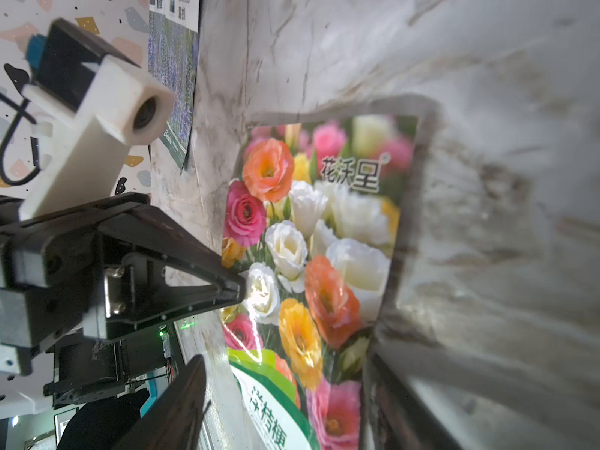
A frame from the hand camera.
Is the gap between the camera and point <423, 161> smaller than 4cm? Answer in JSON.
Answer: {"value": false}
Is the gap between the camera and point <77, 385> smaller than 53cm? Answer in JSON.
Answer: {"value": true}
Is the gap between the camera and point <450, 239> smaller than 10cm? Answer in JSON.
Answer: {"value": true}
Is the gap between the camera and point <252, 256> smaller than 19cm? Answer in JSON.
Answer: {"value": true}
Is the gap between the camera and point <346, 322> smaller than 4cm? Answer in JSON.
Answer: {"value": false}
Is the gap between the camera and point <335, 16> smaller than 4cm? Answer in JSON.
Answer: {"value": false}
